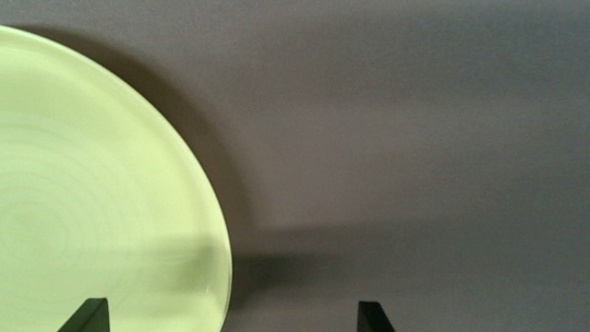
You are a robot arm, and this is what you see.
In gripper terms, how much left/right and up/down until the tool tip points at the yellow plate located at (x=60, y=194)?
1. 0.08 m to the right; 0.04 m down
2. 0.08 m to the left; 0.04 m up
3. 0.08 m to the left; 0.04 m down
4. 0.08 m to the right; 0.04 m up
2
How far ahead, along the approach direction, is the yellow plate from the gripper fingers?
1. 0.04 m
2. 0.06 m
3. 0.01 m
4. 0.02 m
4
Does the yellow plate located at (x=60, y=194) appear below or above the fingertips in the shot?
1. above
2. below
1
